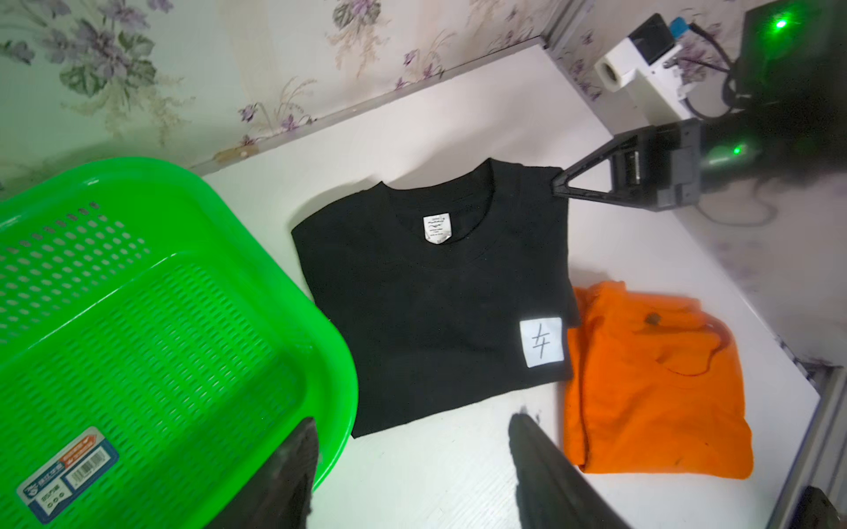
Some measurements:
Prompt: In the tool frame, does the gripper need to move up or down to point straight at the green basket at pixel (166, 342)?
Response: For pointing at the green basket at pixel (166, 342), the required vertical shift in the gripper's own frame is down.

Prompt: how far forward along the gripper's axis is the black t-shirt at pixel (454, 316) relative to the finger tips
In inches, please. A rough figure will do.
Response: 8 inches.

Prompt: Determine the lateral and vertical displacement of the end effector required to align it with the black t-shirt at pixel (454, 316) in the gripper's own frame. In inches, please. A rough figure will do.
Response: The gripper should go 2 inches right and 4 inches down.

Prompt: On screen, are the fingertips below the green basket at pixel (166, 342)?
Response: Yes.

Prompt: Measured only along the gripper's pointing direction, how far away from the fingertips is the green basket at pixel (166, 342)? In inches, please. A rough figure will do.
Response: Still 6 inches.

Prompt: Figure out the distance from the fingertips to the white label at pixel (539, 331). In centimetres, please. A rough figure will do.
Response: 29 centimetres away.

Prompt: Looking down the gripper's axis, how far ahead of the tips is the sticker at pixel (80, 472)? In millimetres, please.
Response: 74 millimetres along the approach axis.

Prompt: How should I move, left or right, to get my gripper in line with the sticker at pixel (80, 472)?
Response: For the sticker at pixel (80, 472), it's left.

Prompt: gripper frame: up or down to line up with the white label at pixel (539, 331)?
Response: For pointing at the white label at pixel (539, 331), the required vertical shift in the gripper's own frame is down.

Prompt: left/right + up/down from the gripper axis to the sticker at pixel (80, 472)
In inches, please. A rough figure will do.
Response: Aligning the claw with the sticker at pixel (80, 472) in the end effector's frame takes 10 inches left and 6 inches down.

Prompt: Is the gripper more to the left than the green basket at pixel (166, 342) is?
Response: no

